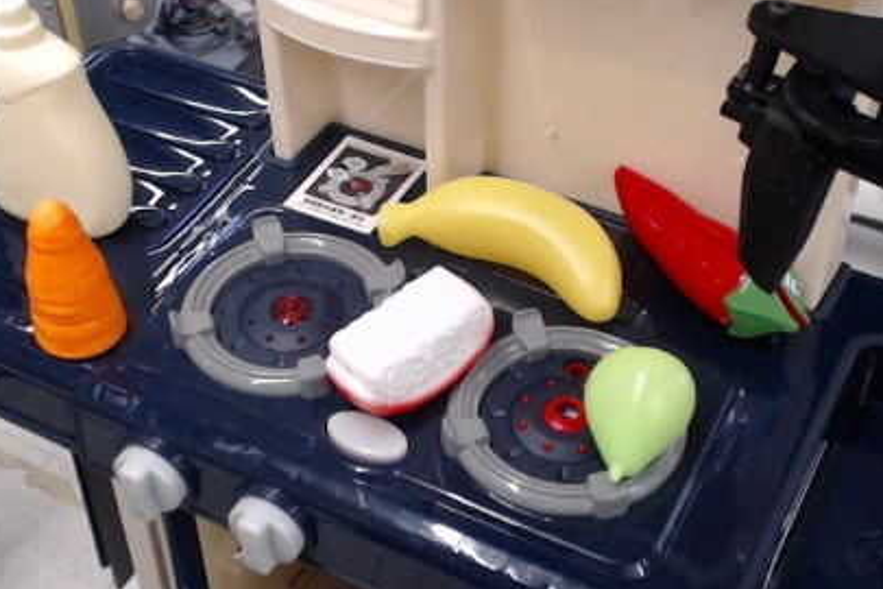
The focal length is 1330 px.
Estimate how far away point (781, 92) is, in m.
0.300
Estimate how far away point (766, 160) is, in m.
0.304
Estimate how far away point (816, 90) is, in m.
0.297
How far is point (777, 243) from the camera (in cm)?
32.1
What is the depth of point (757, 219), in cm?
31.9
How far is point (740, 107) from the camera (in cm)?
31.1
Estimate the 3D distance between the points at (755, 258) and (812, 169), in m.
0.030
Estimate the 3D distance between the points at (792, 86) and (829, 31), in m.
0.014
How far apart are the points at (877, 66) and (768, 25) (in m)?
0.025
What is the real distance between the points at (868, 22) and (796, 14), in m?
0.016
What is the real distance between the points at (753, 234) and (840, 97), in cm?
3.8
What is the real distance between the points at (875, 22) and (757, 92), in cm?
2.9
